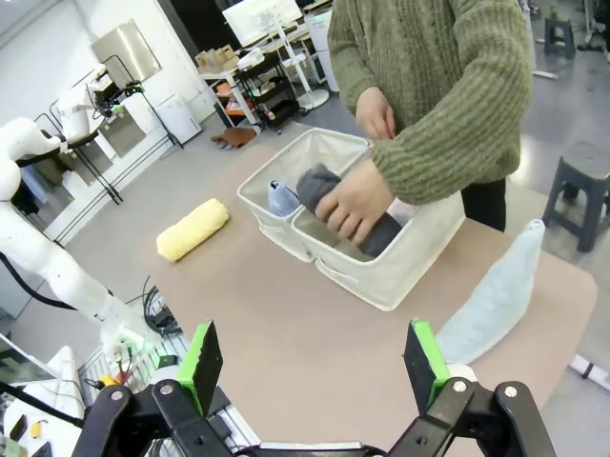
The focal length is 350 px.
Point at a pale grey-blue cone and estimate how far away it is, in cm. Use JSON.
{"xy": [495, 297], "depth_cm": 42.7}
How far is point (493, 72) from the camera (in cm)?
37.0
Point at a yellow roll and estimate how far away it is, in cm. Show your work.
Position in the image: (192, 230)
Opposite edges: (183, 218), (201, 243)
Span in pixels = √((201 - 183)² + (243 - 218)²) = 31 px
True span ≈ 8.8 cm
Distance from the camera = focal length · true span / span in pixels = 350 · 8.8 / 31 = 99.4 cm
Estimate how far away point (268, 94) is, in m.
3.041
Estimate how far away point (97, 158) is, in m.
3.762
